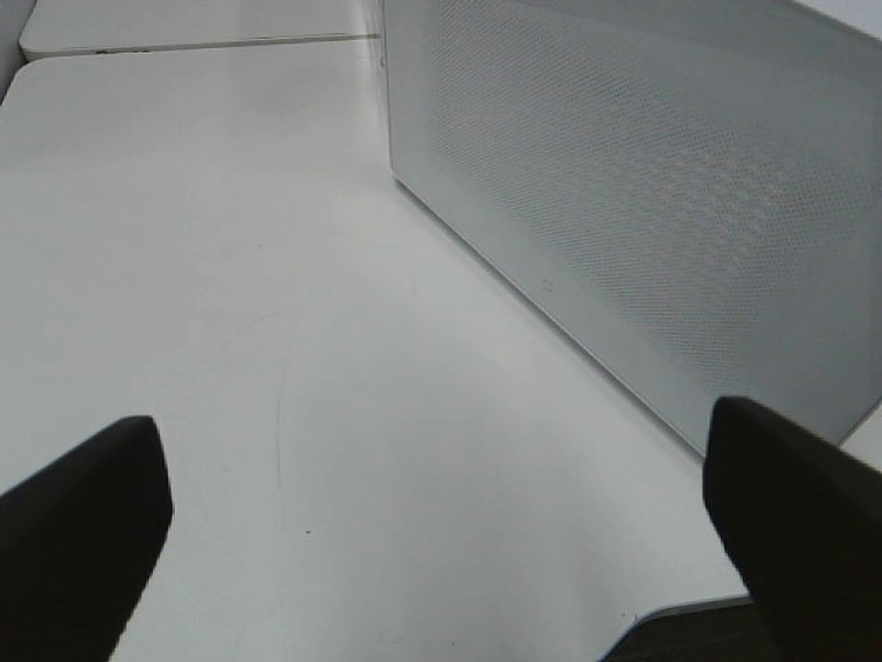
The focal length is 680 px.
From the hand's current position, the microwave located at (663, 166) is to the right.
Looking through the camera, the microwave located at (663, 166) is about 0.31 m away.
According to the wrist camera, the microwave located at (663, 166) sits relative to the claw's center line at 0.02 m up.
